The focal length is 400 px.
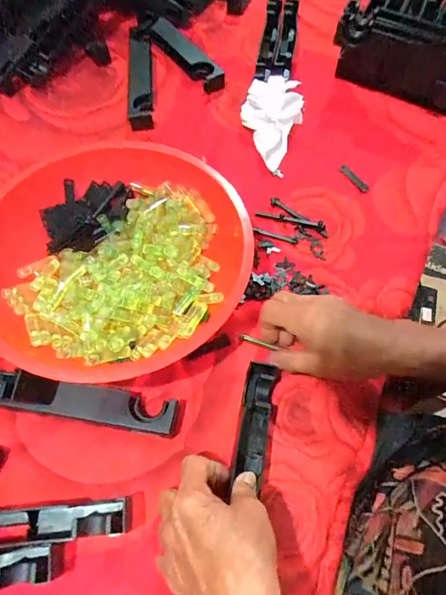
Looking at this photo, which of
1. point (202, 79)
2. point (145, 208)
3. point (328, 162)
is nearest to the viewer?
point (145, 208)

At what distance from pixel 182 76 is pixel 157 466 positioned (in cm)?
53.8

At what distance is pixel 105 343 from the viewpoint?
0.352 meters

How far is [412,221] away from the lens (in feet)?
1.581

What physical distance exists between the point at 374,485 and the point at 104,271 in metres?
0.326

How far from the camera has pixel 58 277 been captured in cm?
40.0

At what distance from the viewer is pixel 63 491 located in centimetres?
32.5

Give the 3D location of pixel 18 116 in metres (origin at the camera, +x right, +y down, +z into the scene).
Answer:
(-0.282, -0.249, 0.551)

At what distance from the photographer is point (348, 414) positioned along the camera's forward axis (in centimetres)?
37.2

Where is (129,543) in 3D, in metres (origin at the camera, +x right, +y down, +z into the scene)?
(-0.073, 0.193, 0.313)

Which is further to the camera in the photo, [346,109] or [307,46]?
[307,46]

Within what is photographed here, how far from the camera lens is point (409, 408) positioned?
0.422 m

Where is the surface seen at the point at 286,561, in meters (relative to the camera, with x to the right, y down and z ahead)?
(0.049, 0.207, 0.312)

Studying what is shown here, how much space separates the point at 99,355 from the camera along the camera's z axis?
13.47 inches

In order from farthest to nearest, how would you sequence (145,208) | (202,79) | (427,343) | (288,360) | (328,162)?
(202,79) → (328,162) → (145,208) → (288,360) → (427,343)

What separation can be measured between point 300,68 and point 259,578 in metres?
0.625

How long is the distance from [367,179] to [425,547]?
1.342 feet

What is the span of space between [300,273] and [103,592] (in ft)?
1.074

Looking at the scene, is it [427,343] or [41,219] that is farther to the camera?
[41,219]

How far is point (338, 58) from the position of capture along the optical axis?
1.862ft

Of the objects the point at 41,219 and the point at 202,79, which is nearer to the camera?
the point at 41,219

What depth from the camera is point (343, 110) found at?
21.60 inches

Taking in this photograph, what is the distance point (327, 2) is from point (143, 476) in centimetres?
77.0
